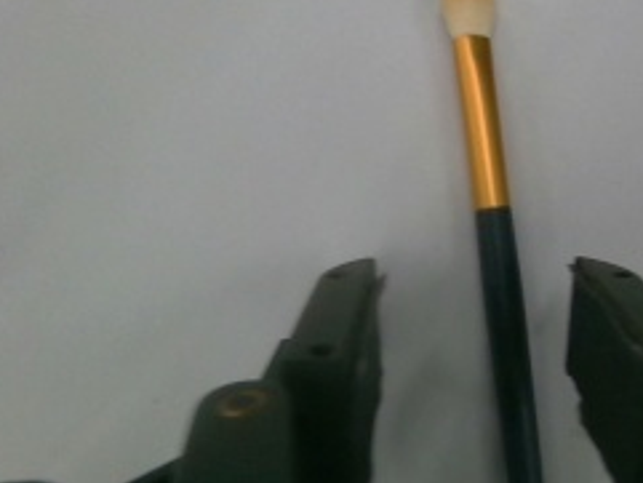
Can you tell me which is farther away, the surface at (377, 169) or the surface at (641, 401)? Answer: The surface at (377, 169)
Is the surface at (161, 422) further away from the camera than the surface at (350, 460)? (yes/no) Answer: Yes
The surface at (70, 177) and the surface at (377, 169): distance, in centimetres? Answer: 6.0 centimetres
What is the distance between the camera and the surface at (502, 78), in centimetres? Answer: 12.1 centimetres
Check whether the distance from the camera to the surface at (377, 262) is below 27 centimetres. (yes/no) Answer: Yes
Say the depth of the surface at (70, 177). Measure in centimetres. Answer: 12.4 centimetres
